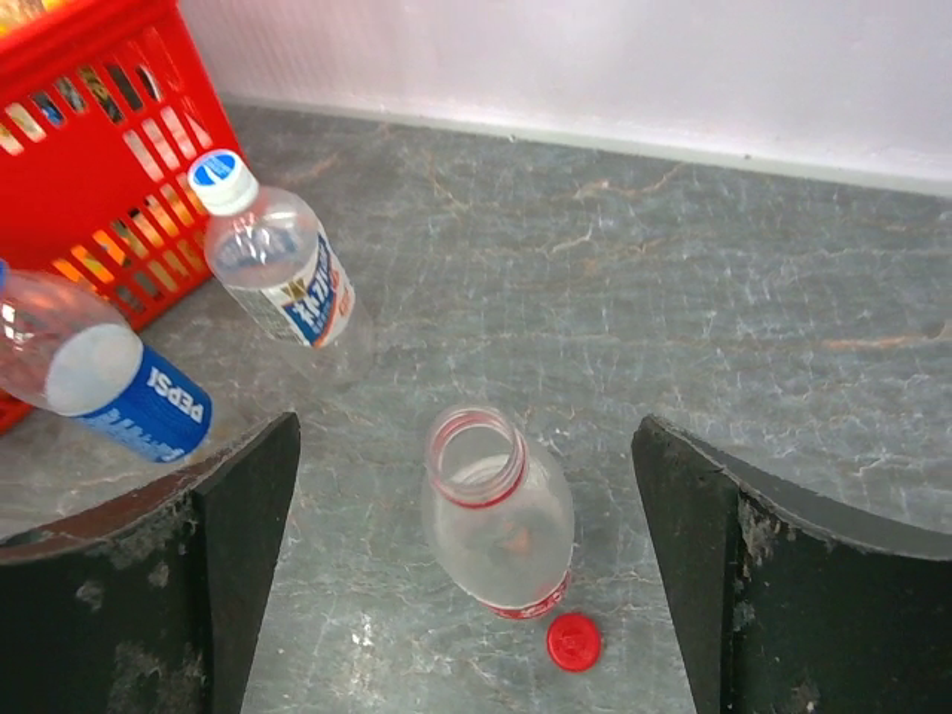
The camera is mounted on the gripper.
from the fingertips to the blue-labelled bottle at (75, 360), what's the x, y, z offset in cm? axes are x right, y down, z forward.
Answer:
-19.4, -1.7, 13.5
